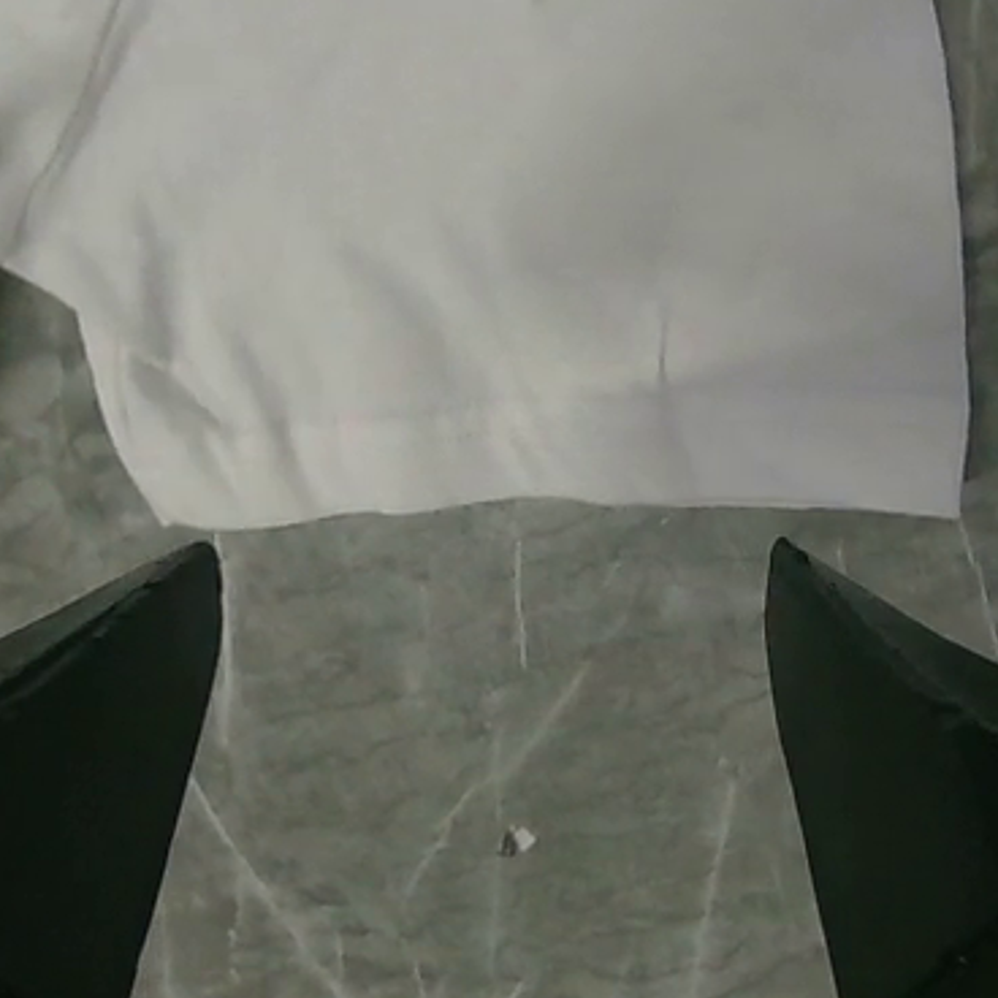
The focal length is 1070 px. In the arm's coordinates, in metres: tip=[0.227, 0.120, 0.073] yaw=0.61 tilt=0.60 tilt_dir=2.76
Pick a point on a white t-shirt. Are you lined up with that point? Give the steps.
White t-shirt: pixel (459, 150)
Where the gripper would land, going straight down: (615, 424)
Offset right in the picture: about -0.032 m
Offset up in the picture: about 0.049 m
Picture right, in the arm's axes = (cos(yaw), sin(yaw)) = (cos(0.61), sin(0.61)) = (0.820, 0.573)
Picture up, in the arm's axes = (-sin(yaw), cos(yaw)) = (-0.573, 0.820)
Move = offset right * picture right + offset up * picture up = -0.032 * (0.820, 0.573) + 0.049 * (-0.573, 0.820) = (-0.054, 0.022) m
Goal = tip + move = (0.227, 0.120) + (-0.054, 0.022) = (0.173, 0.142) m
Length of the move = sqrt((-0.054)^2 + 0.022^2) = 0.058 m
Lined up (within 0.02 m)? 0.058 >= 0.02, so no
